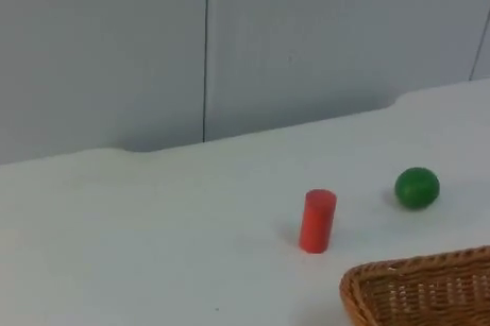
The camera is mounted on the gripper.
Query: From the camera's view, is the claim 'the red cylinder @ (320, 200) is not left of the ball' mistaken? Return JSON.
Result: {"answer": "yes"}
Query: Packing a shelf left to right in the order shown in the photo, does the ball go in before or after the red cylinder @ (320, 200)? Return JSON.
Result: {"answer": "after"}
